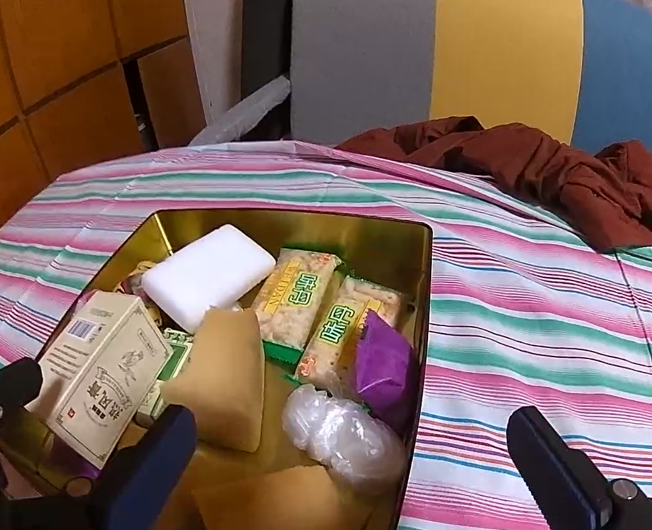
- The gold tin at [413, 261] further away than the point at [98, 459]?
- Yes.
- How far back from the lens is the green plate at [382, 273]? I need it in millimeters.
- Not found.
